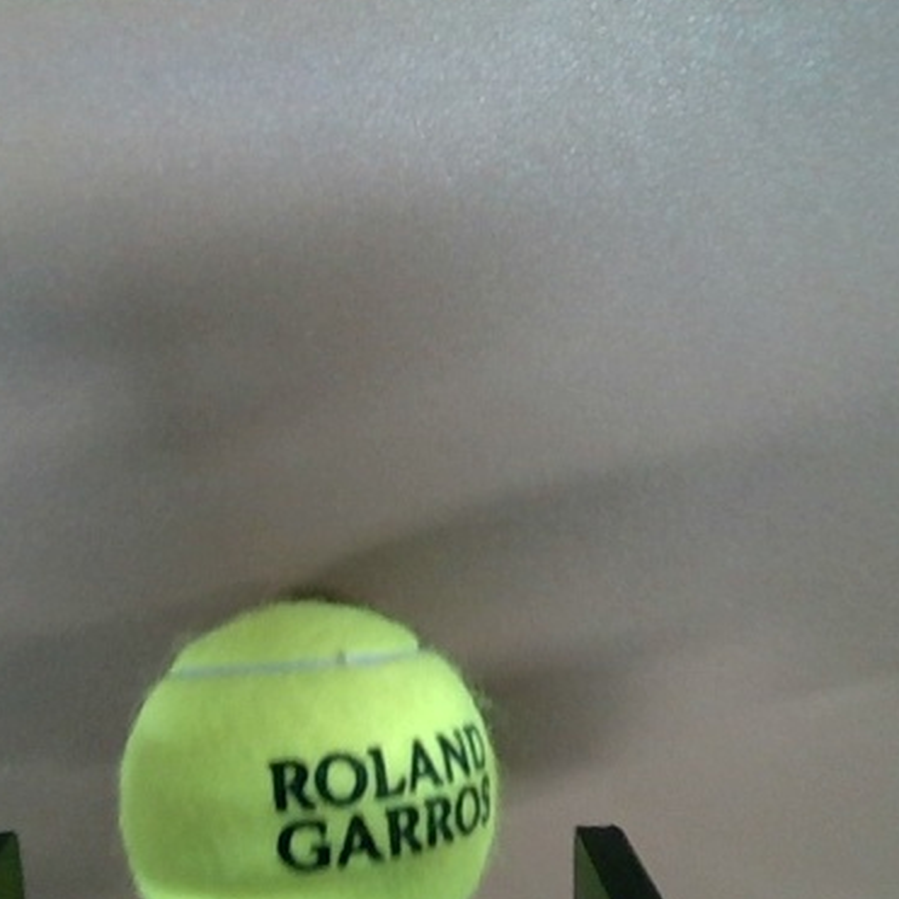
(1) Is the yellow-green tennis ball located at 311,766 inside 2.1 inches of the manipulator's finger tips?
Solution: yep
